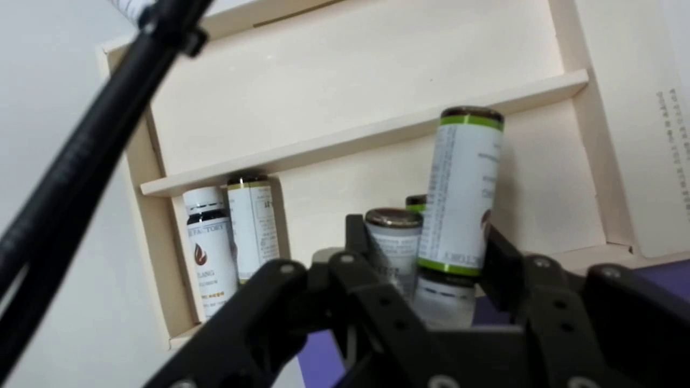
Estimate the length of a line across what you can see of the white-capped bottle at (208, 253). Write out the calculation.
Physical size ≈ 2.1 cm
Edge pixels: (193, 256), (232, 249)
Size in pixels = sqrt((232 - 193)^2 + (256 - 249)^2) = 40 px
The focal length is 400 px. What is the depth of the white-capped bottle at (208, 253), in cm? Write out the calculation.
Distance from the camera = focal length * physical size / size in pixels = 400 * 2.1 / 40 = 21.0 cm
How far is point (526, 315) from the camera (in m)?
0.099
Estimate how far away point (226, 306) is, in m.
0.101
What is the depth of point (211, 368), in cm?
8.1
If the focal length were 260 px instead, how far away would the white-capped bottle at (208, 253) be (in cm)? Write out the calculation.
Distance from the camera = focal length * physical size / size in pixels = 260 * 2.1 / 40 = 13.7 cm
